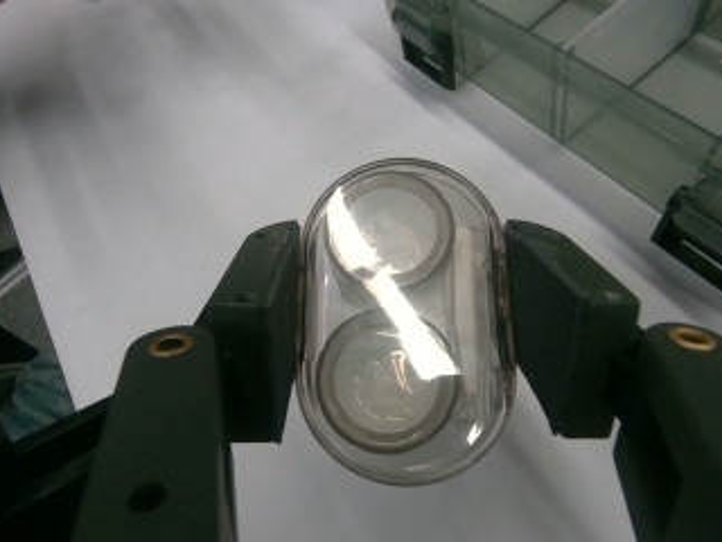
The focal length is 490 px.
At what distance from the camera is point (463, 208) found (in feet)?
0.29

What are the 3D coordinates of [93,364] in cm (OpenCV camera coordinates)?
(-10.3, 3.6, 18.9)

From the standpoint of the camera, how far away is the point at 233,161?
0.21 m

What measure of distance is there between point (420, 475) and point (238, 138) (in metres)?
0.18

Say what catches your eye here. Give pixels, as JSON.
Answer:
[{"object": "clear oval case", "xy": [402, 324]}]

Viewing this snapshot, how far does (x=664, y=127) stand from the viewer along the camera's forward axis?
0.12 metres

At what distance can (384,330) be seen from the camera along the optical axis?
80 millimetres

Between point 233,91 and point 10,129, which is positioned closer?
point 233,91

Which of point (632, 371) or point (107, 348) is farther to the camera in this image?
point (107, 348)

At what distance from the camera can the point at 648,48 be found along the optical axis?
15.6 cm

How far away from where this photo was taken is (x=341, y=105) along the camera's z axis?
0.672 feet

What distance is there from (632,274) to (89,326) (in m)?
0.20

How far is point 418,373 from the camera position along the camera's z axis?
0.08 meters

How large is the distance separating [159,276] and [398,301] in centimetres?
14.4

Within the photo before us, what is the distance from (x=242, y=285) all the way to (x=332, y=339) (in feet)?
0.06

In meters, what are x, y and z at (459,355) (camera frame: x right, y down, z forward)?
(0.016, 0.014, 0.080)

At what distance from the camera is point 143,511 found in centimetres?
4.5

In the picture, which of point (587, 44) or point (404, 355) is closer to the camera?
point (404, 355)
